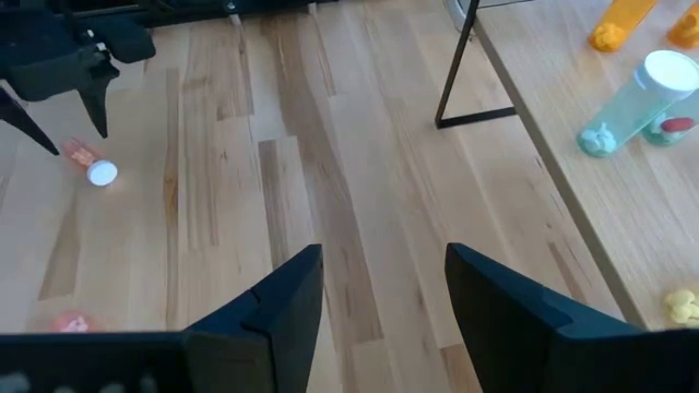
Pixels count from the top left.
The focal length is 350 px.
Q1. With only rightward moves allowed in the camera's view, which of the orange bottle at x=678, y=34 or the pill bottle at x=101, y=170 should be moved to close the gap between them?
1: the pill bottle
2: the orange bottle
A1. 1

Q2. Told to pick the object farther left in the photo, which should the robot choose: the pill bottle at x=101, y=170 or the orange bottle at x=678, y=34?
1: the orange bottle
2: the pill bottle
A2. 2

